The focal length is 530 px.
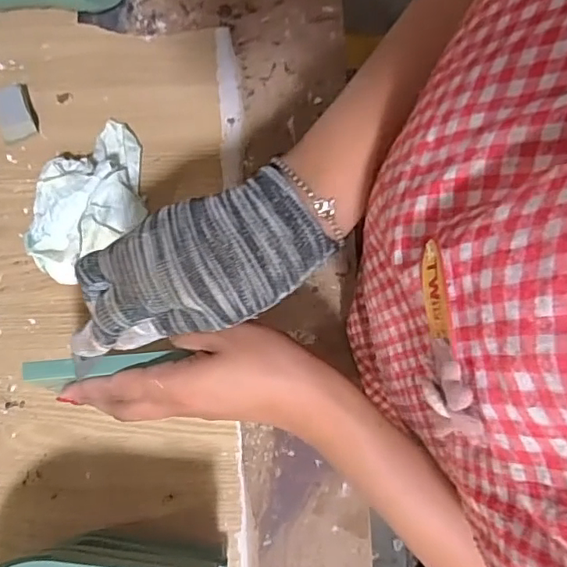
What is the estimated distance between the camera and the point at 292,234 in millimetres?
285

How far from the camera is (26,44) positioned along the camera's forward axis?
1.833 ft

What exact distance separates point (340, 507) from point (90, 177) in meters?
0.359

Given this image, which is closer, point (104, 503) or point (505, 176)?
point (505, 176)

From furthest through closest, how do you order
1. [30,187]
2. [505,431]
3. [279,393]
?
1. [30,187]
2. [279,393]
3. [505,431]

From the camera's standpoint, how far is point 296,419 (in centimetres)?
31.2

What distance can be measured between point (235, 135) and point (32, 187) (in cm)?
20.6

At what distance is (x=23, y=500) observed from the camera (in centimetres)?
41.3

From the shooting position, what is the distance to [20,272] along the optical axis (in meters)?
0.479

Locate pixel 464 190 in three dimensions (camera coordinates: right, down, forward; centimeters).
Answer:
(5.9, -3.0, 20.7)

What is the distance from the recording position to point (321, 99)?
0.575 meters

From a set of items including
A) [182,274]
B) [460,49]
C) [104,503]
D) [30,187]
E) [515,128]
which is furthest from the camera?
[30,187]

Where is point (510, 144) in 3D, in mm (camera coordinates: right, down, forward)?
(68, -42, 196)

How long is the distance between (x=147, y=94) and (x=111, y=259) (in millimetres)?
326

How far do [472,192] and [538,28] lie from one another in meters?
0.053

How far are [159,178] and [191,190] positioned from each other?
0.034 m

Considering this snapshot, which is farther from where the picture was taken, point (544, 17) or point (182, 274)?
point (182, 274)

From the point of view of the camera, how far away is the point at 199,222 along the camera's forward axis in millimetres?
283

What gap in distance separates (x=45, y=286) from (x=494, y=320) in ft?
1.386

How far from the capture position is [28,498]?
1.358 feet

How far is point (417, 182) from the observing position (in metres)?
0.226

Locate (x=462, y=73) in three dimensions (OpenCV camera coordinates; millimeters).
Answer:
(62, -75, 228)

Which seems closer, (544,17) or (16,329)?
(544,17)
